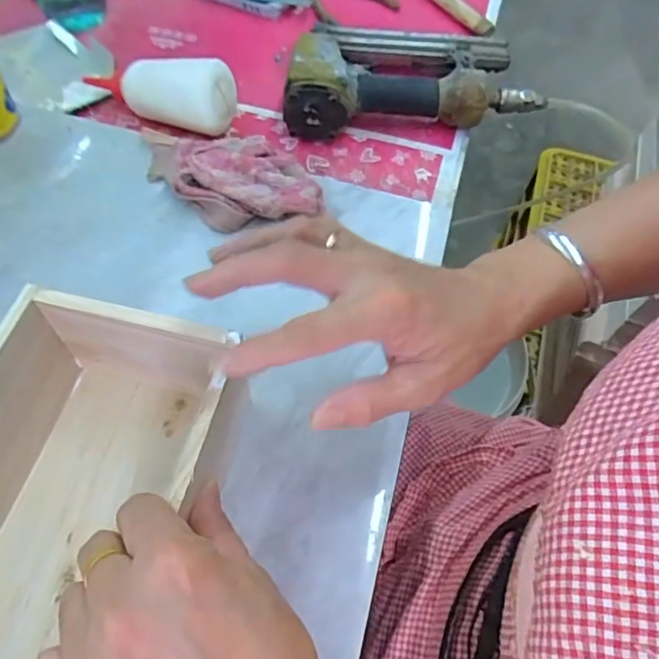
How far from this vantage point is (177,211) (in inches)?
17.78

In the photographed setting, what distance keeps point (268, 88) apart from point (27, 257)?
1.038 feet

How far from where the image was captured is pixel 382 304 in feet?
0.834

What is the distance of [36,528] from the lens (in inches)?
12.45

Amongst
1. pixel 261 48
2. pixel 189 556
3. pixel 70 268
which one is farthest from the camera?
pixel 261 48

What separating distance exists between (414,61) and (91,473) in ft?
1.656

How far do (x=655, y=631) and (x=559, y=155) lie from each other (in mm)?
1132

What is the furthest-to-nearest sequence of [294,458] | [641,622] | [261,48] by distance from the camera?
[261,48] > [294,458] > [641,622]

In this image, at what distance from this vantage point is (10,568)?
0.304 metres

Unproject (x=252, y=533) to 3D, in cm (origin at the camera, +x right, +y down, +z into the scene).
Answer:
(-4.7, 12.5, 32.7)

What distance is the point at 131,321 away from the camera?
29.2 centimetres

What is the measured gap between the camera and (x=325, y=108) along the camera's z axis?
0.487m

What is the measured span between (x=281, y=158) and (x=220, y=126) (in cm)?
9.0

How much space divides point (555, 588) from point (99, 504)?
265mm

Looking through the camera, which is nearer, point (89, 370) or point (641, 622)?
point (641, 622)

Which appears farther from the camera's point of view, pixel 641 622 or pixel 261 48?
pixel 261 48

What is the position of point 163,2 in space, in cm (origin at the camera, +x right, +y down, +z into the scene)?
(-20.0, -39.4, 64.1)

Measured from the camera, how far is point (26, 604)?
0.971 feet

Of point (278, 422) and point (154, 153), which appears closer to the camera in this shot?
point (278, 422)

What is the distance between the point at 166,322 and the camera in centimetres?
29.3

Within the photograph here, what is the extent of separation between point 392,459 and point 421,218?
0.224m

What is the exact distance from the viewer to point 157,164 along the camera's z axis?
469 millimetres

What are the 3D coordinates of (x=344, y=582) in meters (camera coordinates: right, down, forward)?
(0.009, 0.150, 0.315)
